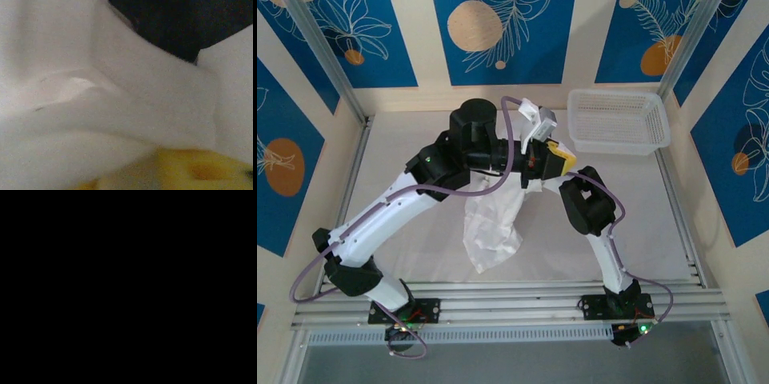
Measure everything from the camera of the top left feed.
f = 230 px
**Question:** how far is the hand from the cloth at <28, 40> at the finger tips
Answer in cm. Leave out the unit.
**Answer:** 6.2

